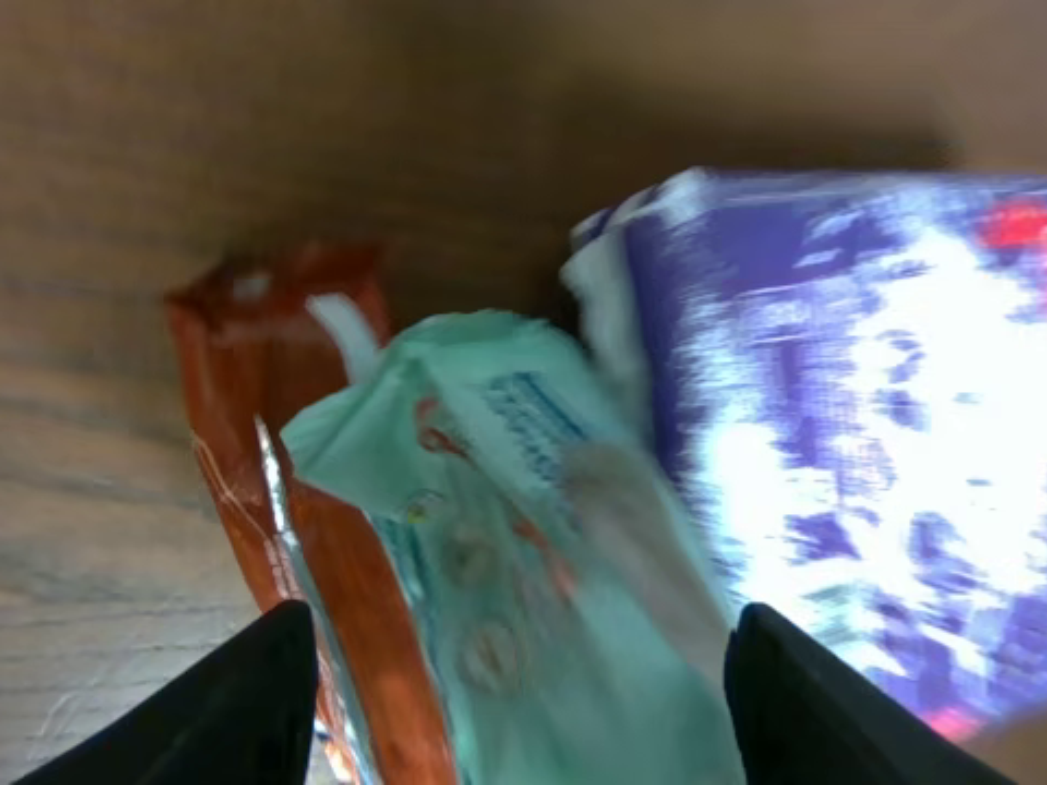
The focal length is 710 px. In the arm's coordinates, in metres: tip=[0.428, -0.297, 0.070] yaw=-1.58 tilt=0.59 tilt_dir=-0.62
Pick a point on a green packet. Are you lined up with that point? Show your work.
Green packet: pixel (441, 411)
Spot straight below the gripper: (464, 602)
Gap right in the picture ≈ -0.001 m
Gap up in the picture ≈ 0.031 m
Picture right, in the arm's axes = (cos(yaw), sin(yaw)) = (cos(-1.58), sin(-1.58)) = (-0.009, -1.000)
Picture up, in the arm's axes = (-sin(yaw), cos(yaw)) = (1.000, -0.009)
Move = gap right · picture right + gap up · picture up = -0.001 · (-0.009, -1.000) + 0.031 · (1.000, -0.009) = (0.031, 0.001) m
Goal = tip + move = (0.428, -0.297) + (0.031, 0.001) = (0.459, -0.296) m
Distance to move = √(0.031² + 0.001²) = 0.031 m
Lined up (within 0.02 m)? 0.031 ≥ 0.02, so no
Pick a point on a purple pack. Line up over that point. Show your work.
Purple pack: pixel (864, 334)
Spot straight below the gripper: (464, 602)
Gap right in the picture ≈ 0.075 m
Gap up in the picture ≈ 0.046 m
Picture right, in the arm's axes = (cos(yaw), sin(yaw)) = (cos(-1.58), sin(-1.58)) = (-0.009, -1.000)
Picture up, in the arm's axes = (-sin(yaw), cos(yaw)) = (1.000, -0.009)
Move = gap right · picture right + gap up · picture up = 0.075 · (-0.009, -1.000) + 0.046 · (1.000, -0.009) = (0.045, -0.075) m
Goal = tip + move = (0.428, -0.297) + (0.045, -0.075) = (0.473, -0.372) m
Distance to move = √(0.045² + (-0.075)²) = 0.087 m
Lined up to begin with (within 0.02 m)? 0.087 ≥ 0.02, so no
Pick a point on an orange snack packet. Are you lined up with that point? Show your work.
Orange snack packet: pixel (278, 319)
Spot straight below the gripper: (464, 602)
Gap right in the picture ≈ -0.028 m
Gap up in the picture ≈ 0.048 m
Picture right, in the arm's axes = (cos(yaw), sin(yaw)) = (cos(-1.58), sin(-1.58)) = (-0.009, -1.000)
Picture up, in the arm's axes = (-sin(yaw), cos(yaw)) = (1.000, -0.009)
Move = gap right · picture right + gap up · picture up = -0.028 · (-0.009, -1.000) + 0.048 · (1.000, -0.009) = (0.048, 0.028) m
Goal = tip + move = (0.428, -0.297) + (0.048, 0.028) = (0.476, -0.269) m
Distance to move = √(0.048² + 0.028²) = 0.056 m
Lined up (within 0.02 m)? 0.056 ≥ 0.02, so no
